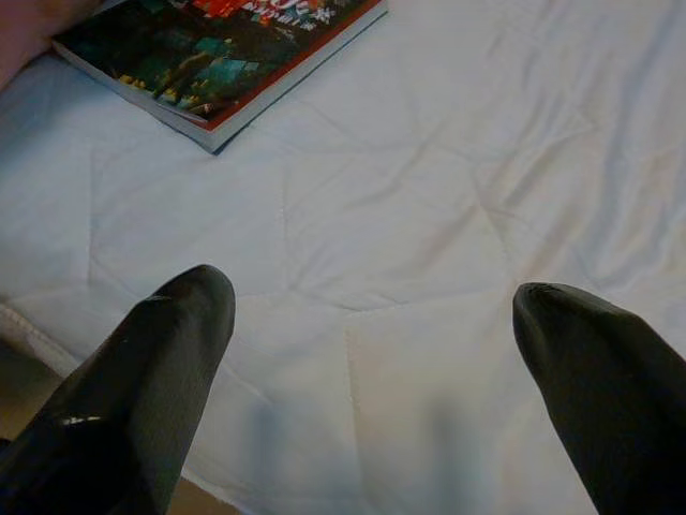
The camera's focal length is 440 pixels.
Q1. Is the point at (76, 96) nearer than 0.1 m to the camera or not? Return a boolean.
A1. false

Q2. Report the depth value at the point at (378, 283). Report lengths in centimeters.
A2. roughly 21.7 cm

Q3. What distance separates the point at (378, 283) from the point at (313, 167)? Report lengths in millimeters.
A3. roughly 80 mm

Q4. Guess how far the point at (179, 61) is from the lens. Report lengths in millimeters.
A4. roughly 278 mm

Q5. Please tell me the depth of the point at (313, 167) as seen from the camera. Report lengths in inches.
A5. roughly 9.8 in

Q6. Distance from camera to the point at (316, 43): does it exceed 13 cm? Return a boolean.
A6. true

